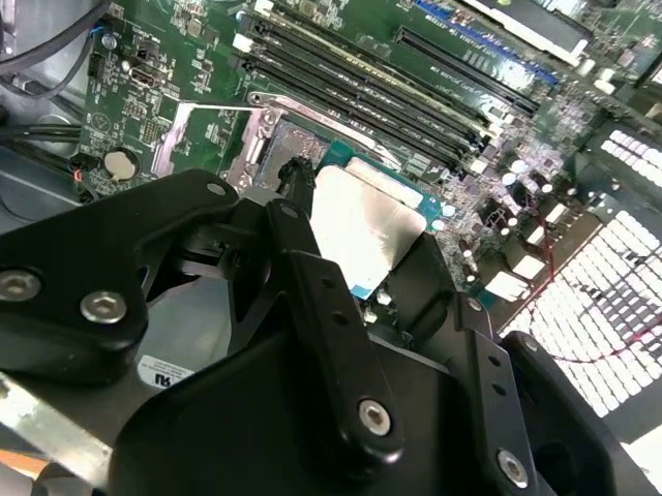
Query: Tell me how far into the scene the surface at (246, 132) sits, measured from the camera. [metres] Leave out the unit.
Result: 0.244
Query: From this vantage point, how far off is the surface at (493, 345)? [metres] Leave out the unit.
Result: 0.101
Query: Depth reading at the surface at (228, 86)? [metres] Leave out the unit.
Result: 0.242
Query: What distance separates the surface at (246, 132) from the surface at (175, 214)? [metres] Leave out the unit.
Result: 0.164
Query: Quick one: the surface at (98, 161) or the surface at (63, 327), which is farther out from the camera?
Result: surface at (98, 161)
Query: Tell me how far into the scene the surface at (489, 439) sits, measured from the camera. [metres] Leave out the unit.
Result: 0.071
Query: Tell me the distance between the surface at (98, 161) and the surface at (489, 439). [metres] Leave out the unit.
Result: 0.287
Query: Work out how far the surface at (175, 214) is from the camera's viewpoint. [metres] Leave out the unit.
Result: 0.092
